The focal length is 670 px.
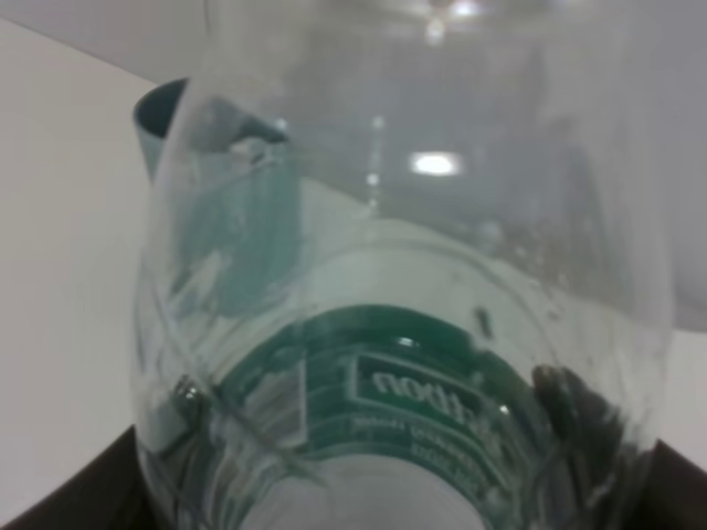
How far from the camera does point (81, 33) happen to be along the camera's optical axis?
1.754 ft

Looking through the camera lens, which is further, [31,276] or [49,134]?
[49,134]

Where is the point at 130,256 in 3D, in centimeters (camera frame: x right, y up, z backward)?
(-12.7, 0.5, -38.3)

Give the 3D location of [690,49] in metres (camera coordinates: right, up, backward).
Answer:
(0.152, 0.098, -0.308)

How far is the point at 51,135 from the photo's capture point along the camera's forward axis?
50.2 centimetres

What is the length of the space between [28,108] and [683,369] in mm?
498

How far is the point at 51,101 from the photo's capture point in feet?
1.805

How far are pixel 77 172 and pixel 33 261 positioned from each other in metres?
0.103

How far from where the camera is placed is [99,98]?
553 mm

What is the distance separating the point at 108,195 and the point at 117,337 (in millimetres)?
141

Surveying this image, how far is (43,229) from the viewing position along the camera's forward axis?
1.319 ft

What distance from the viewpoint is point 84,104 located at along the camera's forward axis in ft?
1.792

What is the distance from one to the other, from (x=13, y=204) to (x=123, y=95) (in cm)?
16.8

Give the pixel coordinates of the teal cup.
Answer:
(167,116)

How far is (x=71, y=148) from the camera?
48.7 centimetres

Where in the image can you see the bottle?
(409, 332)

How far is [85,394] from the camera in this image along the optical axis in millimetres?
297
